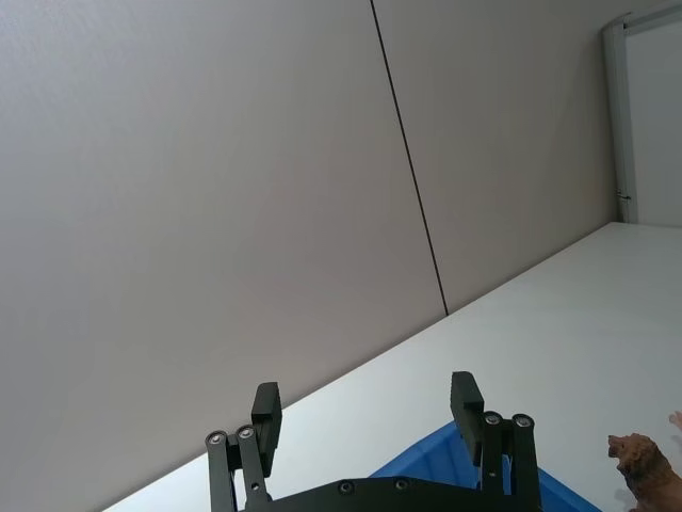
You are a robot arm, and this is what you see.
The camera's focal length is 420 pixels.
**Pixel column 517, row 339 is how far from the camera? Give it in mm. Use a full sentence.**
Looking through the camera, pixel column 517, row 339 is about 552mm away.

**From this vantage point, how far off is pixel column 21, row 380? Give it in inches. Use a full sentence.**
The camera sees pixel column 21, row 380 at a depth of 16.2in.

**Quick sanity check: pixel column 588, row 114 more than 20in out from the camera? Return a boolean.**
true

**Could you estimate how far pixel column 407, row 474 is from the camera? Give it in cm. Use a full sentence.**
Pixel column 407, row 474 is at a depth of 32.5cm.

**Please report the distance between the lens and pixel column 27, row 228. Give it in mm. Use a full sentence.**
Pixel column 27, row 228 has a depth from the camera of 408mm.

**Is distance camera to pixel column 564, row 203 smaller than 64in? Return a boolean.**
true

